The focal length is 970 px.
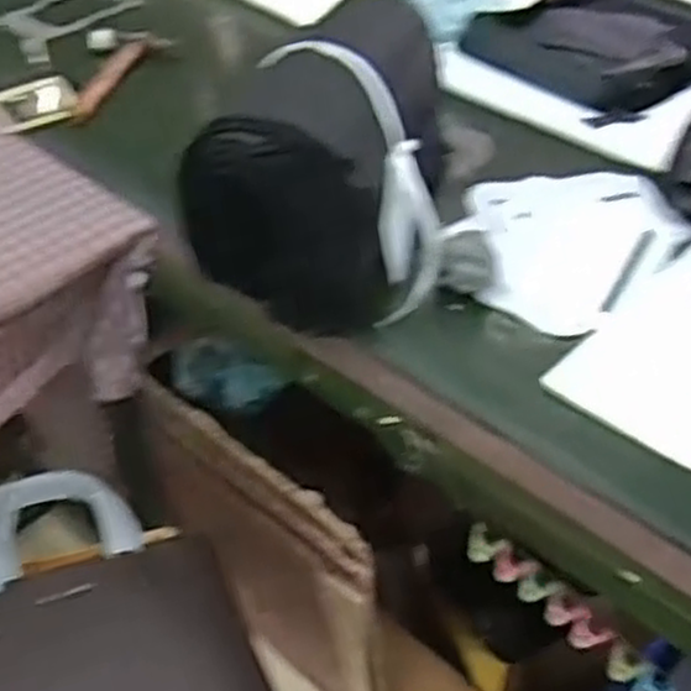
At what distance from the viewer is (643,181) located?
1147 millimetres

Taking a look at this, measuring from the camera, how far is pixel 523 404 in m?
0.924

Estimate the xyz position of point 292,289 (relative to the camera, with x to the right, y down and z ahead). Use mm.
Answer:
(-52, -54, 956)

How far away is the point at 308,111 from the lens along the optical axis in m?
1.066

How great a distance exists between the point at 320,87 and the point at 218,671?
61.7cm

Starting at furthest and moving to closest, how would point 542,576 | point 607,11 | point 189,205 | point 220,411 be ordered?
point 607,11 → point 220,411 → point 189,205 → point 542,576

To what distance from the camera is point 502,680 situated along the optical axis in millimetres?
1196

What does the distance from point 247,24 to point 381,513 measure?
0.816m

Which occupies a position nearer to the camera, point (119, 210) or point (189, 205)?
point (189, 205)

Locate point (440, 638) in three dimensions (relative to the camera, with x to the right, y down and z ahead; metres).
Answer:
(0.128, 0.393, 1.276)

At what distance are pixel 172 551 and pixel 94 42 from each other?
0.837 metres

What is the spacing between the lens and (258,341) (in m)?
1.017

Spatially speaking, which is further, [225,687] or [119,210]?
[119,210]

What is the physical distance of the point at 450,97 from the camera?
1.376m

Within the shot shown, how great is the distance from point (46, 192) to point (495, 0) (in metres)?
0.825

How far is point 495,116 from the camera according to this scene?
4.438ft

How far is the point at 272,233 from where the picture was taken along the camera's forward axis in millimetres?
938

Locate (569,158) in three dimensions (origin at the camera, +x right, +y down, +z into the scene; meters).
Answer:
(0.302, -0.251, 1.307)

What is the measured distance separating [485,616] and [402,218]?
1.737 feet

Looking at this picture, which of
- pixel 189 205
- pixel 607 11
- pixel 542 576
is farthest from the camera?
pixel 607 11

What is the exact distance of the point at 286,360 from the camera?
39.28 inches

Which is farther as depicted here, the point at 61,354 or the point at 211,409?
the point at 211,409

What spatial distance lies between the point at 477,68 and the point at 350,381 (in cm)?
60.6
